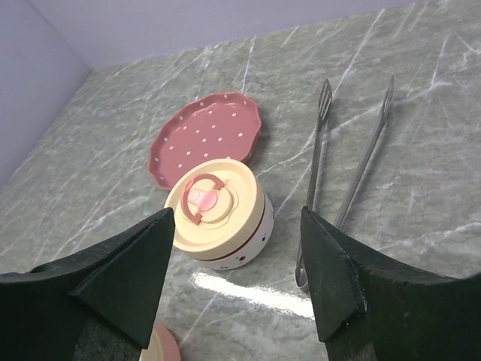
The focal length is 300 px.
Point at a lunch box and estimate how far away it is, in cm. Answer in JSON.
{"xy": [219, 214], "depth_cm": 30.6}
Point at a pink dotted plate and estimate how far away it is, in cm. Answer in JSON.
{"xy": [207, 138], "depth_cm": 46.8}
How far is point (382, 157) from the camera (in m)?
0.341
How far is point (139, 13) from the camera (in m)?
0.665
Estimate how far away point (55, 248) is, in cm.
48.3
